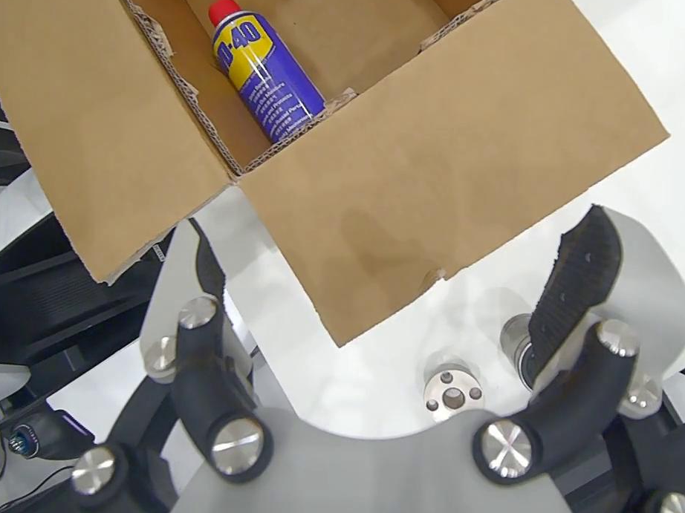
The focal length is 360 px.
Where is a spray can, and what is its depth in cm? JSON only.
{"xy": [261, 79], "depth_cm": 31.6}
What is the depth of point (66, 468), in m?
0.978
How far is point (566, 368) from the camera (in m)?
0.071
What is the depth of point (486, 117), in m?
0.203
